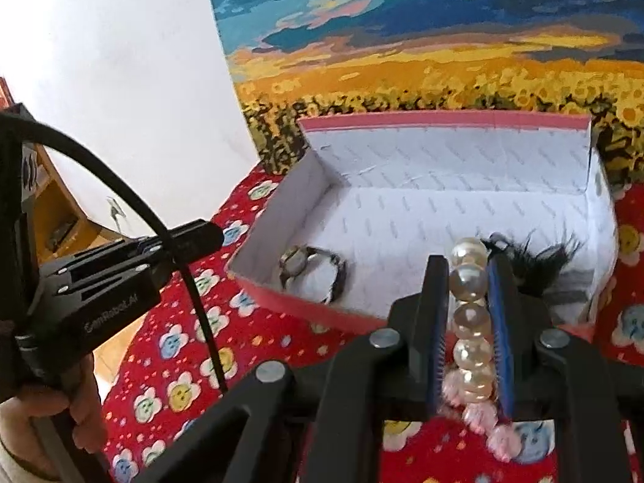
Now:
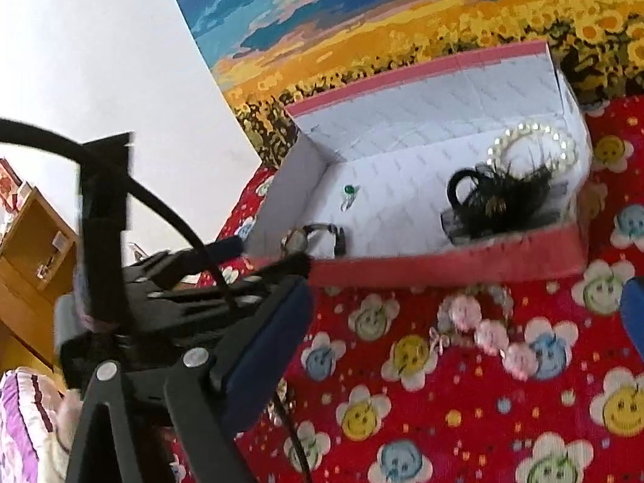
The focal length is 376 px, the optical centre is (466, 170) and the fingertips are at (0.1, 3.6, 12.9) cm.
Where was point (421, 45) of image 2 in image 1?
[455, 89]
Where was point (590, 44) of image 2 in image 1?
[627, 126]
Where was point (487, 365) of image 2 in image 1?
[471, 441]
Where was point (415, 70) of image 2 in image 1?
[446, 116]
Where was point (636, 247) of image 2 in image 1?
[635, 348]
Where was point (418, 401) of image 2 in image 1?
[396, 462]
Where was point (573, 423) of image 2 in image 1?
out of view
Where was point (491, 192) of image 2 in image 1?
[505, 265]
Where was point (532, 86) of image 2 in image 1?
[563, 158]
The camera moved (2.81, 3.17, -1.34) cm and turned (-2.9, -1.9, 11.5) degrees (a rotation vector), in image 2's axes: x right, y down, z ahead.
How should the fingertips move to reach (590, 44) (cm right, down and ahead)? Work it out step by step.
Same point in image 1: (627, 126)
Lens distortion: large, but it has little effect on this depth
Without the rotation = (627, 126) rotated by (2.9, 1.9, -11.5) degrees = (629, 73)
Parallax in x = 629 - 590 = 39 px
Pixels from centre = 629 - 466 = 163 px
Depth = (focal length * move right - pixels from centre * move ahead) / parallax = (376 * 2.81 - 163 * (-1.34)) / 39 = (1056.56 - (-218.42)) / 39 = 1274.98 / 39 = 32.7 cm
Right of the camera: about 11.8 cm
Down from the camera: about -12.0 cm
Offset = (right, down, depth) - fingertips = (11.8, -12.0, 32.7) - (0.1, 3.6, 12.9) = (11.7, -15.6, 19.8) cm
Between the fingers? no
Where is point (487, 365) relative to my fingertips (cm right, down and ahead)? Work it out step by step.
Same point in image 1: (471, 441)
Lens distortion: too large to triangulate
Depth by eye: about 20.7 cm
Right of the camera: about 1.3 cm
Down from the camera: about 11.9 cm
Offset = (right, down, depth) - fingertips = (1.3, 11.9, 20.7) - (0.1, 3.6, 12.9) = (1.2, 8.3, 7.8) cm
Between the fingers? no
